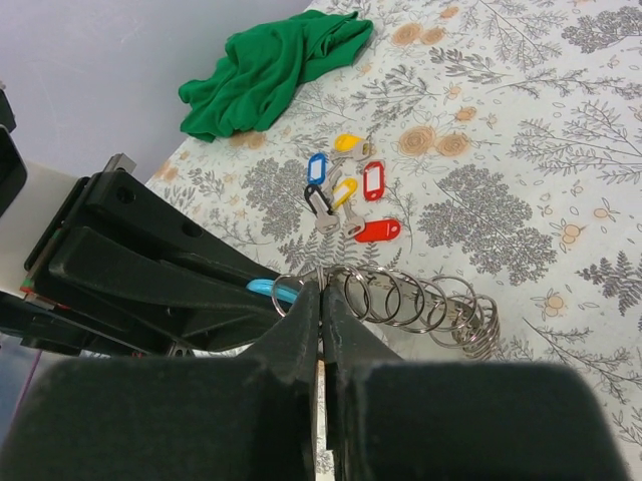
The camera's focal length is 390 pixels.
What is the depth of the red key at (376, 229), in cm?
40.0
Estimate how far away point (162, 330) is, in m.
0.195
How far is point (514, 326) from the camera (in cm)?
29.2
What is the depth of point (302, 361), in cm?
7.7
